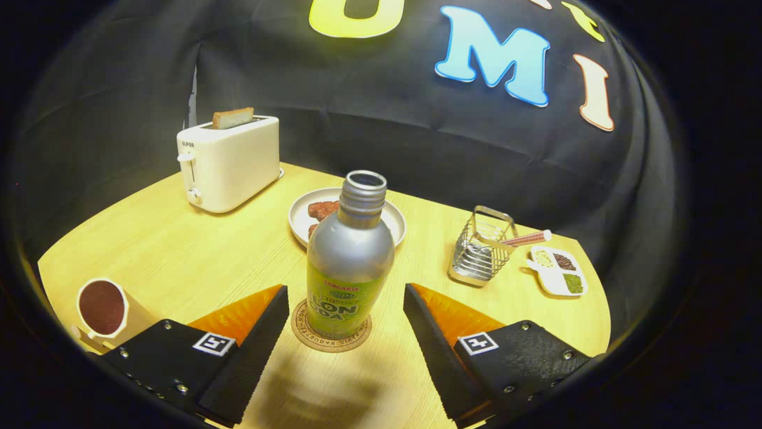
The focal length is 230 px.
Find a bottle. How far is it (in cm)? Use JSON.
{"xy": [350, 258], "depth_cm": 12.7}
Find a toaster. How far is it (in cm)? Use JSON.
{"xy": [229, 163], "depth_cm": 37.6}
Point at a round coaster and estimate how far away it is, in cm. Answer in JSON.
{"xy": [330, 344], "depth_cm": 20.3}
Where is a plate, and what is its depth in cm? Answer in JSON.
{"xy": [394, 222], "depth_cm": 39.1}
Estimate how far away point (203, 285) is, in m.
0.25
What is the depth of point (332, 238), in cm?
13.1
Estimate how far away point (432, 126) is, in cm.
53.1
